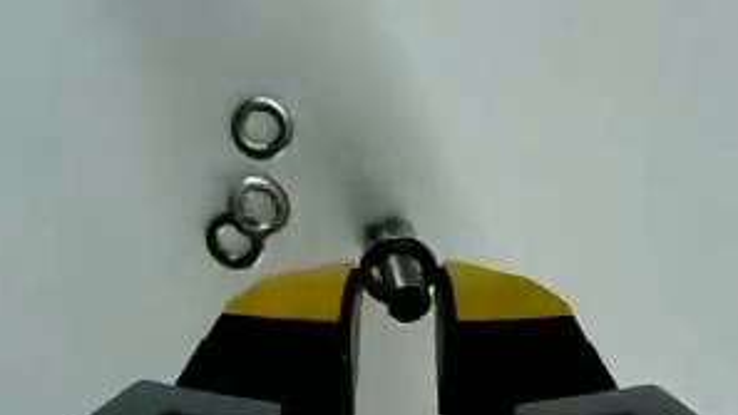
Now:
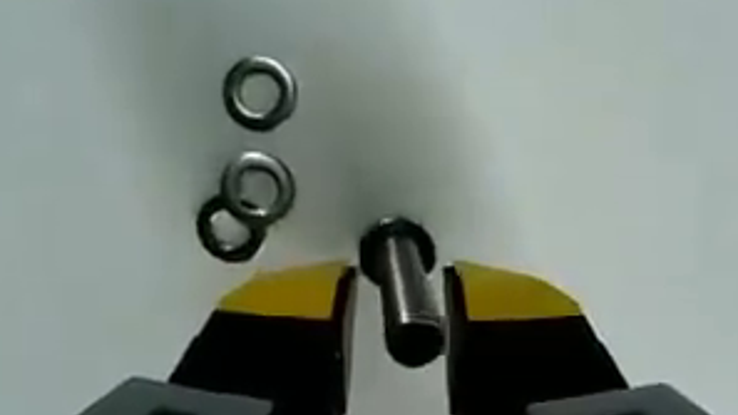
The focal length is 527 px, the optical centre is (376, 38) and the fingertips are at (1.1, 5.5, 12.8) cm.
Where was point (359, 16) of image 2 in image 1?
[346, 59]
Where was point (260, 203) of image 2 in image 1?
[261, 219]
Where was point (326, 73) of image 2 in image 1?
[318, 103]
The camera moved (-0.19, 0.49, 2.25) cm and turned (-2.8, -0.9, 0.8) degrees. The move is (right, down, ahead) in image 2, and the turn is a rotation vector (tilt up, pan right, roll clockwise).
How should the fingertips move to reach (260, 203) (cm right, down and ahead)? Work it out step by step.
Match in image 1: (261, 219)
Lens distortion: too large to triangulate
Depth ≈ 12.8 cm
Right of the camera ≈ -3.0 cm
Down from the camera ≈ 4.2 cm
Offset = (right, down, depth) - fingertips = (-3.0, 4.2, 12.8) - (1.1, 5.5, 12.8) = (-4.1, -1.3, 0.0) cm
Between the fingers? maybe
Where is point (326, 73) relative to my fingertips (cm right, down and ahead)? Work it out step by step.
Match in image 1: (318, 103)
Lens distortion: small
Corrected for the turn = (318, 103) rotated by (2.8, 0.9, -0.8) degrees = (327, 78)
Parallax in y = 78 - 73 = 5 px, too small to triangulate
Depth ≈ 13.3 cm
Right of the camera = (x - centre x) × depth / focal length = (326 - 376) × 13.3 / 527 = -1.3 cm
Down from the camera = (y - centre y) × depth / focal length = (73 - 38) × 13.3 / 527 = 0.9 cm
Offset = (right, down, depth) - fingertips = (-1.3, 0.9, 13.3) - (1.1, 5.5, 12.8) = (-2.4, -4.6, 0.5) cm
Between the fingers? no
